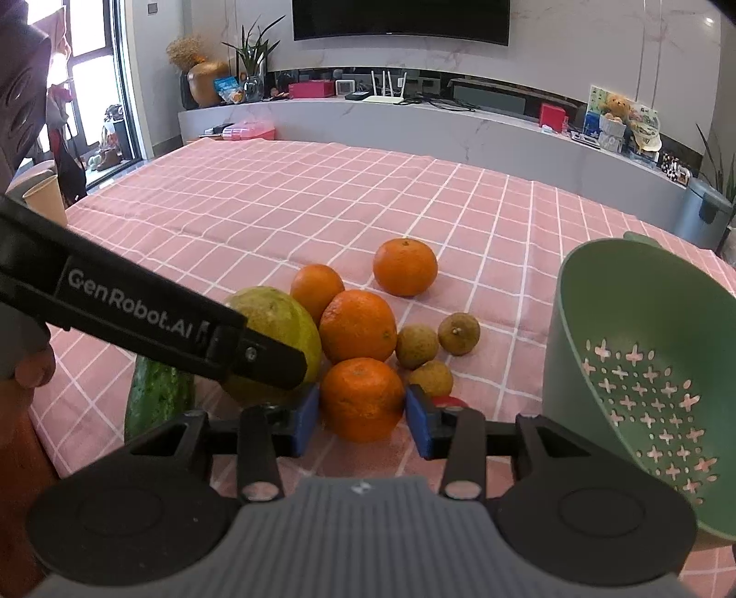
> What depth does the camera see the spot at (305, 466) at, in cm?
about 16.0 cm
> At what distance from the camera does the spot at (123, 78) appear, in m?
about 1.715 m
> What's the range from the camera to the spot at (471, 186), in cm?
about 42.1 cm
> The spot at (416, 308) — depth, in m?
about 0.243 m
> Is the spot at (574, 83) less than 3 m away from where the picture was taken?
yes
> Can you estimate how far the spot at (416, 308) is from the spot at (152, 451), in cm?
about 20.0 cm
